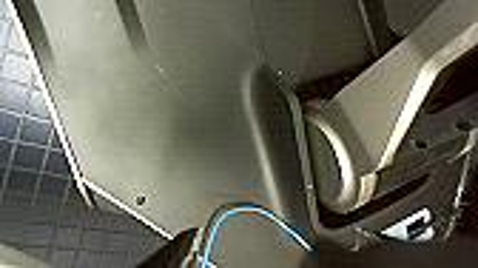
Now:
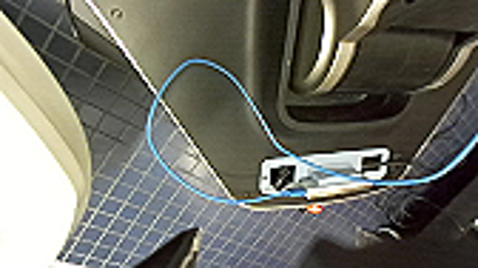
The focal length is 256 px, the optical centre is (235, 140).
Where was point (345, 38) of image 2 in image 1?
[365, 175]
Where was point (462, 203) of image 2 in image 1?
out of view
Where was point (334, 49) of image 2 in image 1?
[357, 182]
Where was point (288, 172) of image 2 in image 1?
out of view
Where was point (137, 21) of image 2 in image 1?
[160, 198]
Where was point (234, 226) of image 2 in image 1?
out of view
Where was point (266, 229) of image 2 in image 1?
out of view
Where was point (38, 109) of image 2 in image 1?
out of view
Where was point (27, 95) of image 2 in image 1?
out of view
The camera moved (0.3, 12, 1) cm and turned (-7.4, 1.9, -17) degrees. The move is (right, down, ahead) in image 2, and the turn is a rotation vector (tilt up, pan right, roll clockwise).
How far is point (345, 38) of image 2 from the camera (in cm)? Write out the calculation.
Match in image 1: (365, 175)
Lens distortion: small
Without the rotation = (365, 175) rotated by (7.4, -1.9, 17) degrees = (342, 176)
Disparity in y = 176 - 38 = 138 px
Pixels from centre = 176 - 140 = 36 px
Depth = (focal length * move down - pixels from centre * move ahead) / disparity = (256 * 12 - 36 * 1) / 138 = (3072 - 36) / 138 = 3036 / 138 = 22.0 cm
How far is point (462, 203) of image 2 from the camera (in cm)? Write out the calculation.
Match in image 1: out of view, so can't triangulate
Estimated depth: about 91.8 cm
